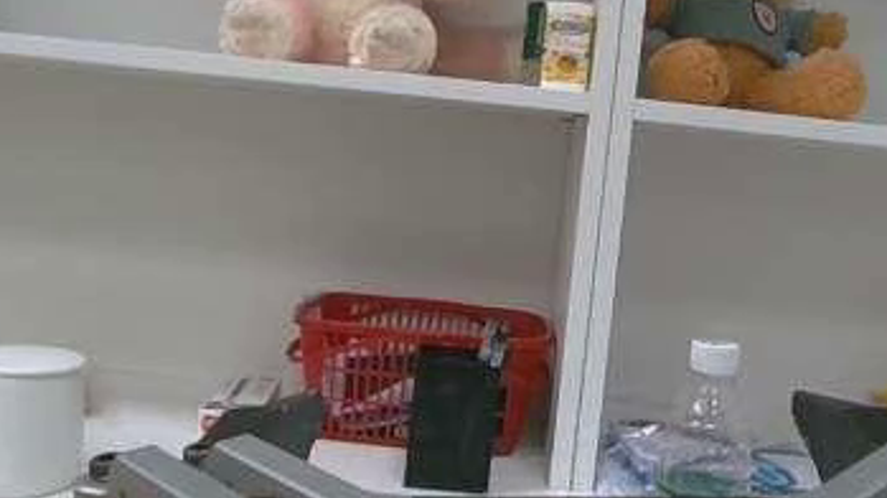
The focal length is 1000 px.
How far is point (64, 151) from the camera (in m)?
1.08
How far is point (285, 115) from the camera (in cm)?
107.8
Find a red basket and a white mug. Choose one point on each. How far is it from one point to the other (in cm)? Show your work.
Red basket: pixel (357, 341), depth ≈ 91.6 cm
White mug: pixel (19, 410), depth ≈ 70.9 cm
Gap in the image plane ≈ 21.1 cm
Depth gap = 91.6 - 70.9 = 20.7 cm
Straight-line distance = √(gap in the image plane² + depth gap²) = √(21.1² + 20.7²) = 29.6 cm
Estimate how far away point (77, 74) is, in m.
1.07
